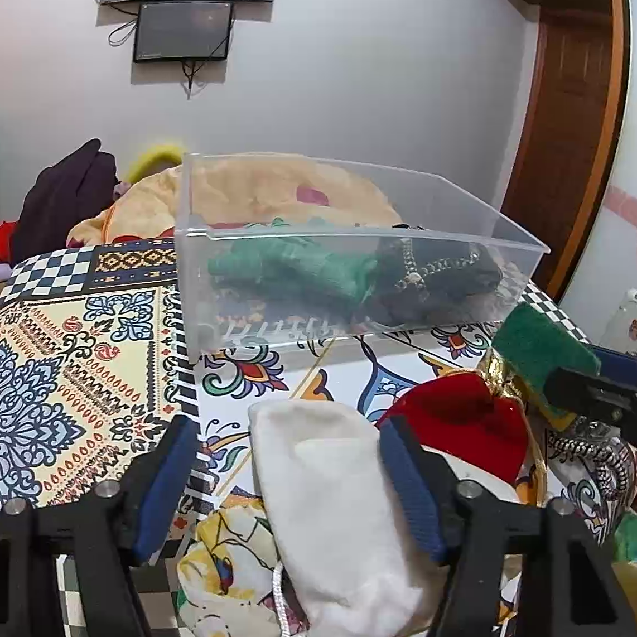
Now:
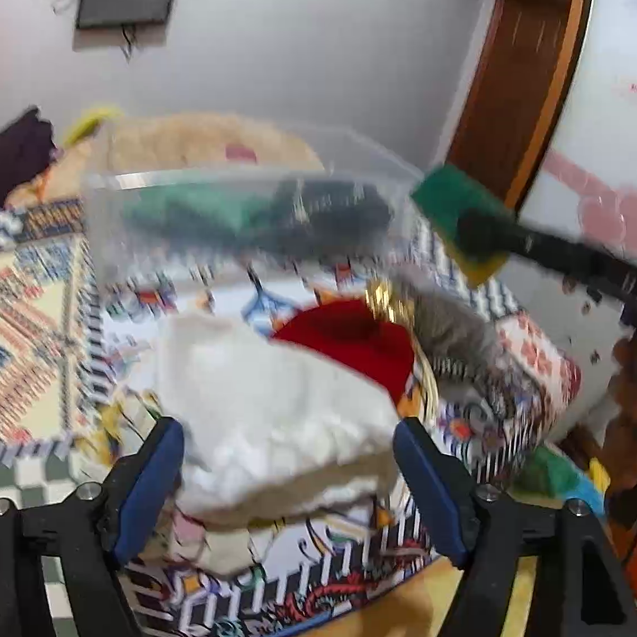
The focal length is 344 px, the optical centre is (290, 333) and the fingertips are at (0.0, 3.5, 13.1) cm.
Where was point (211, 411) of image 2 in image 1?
[336, 528]
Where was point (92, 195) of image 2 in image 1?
[183, 243]
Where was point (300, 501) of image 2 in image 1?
[428, 616]
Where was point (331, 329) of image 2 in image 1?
[448, 410]
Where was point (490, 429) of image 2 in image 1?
[596, 508]
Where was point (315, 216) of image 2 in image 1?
[430, 280]
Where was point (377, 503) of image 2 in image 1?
[500, 598]
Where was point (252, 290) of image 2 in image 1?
[368, 365]
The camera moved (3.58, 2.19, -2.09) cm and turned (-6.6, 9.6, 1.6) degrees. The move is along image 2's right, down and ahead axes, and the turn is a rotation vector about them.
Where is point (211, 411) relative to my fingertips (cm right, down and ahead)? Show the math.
Match in image 1: (336, 528)
Lens distortion: too large to triangulate
Depth by eye ≈ 12.8 cm
Right of the camera = (x - centre x) × depth / focal length = (211 - 290) × 12.8 / 344 = -2.9 cm
Down from the camera = (y - centre y) × depth / focal length = (411 - 333) × 12.8 / 344 = 2.9 cm
From the fingertips = (right, down, depth) - fingertips = (-2.9, 2.9, 12.8) - (0.0, 3.5, 13.1) = (-2.9, -0.6, -0.3) cm
Is that point where the fingertips would close? maybe
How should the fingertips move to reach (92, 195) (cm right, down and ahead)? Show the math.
Match in image 1: (183, 243)
Lens distortion: too large to triangulate
Depth by eye ≈ 14.6 cm
Right of the camera ≈ -10.2 cm
Down from the camera ≈ -7.1 cm
From the fingertips = (right, down, depth) - fingertips = (-10.2, -7.1, 14.6) - (0.0, 3.5, 13.1) = (-10.2, -10.6, 1.5) cm
Is that point where the fingertips would close? no
